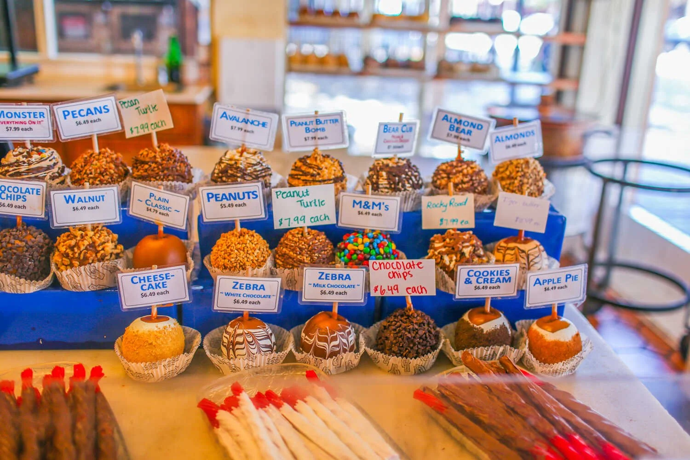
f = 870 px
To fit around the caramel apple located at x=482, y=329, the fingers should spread 0.08 m.
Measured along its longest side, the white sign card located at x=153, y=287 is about 0.09 m.
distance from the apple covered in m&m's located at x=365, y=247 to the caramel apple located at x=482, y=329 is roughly 0.20 m
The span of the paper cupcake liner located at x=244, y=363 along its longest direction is 0.12 m.
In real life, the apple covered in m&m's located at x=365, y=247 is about 0.09 m long.
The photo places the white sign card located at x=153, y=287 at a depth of 1.18 m.
